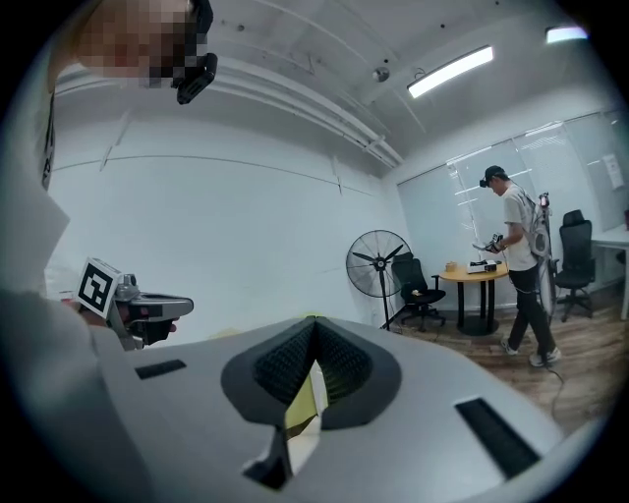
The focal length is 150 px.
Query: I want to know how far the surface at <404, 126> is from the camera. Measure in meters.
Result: 2.194 m
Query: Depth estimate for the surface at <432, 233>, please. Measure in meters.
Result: 2.179 m
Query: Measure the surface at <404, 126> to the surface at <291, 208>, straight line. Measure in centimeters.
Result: 291.6 cm
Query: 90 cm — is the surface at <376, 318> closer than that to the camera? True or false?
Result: False
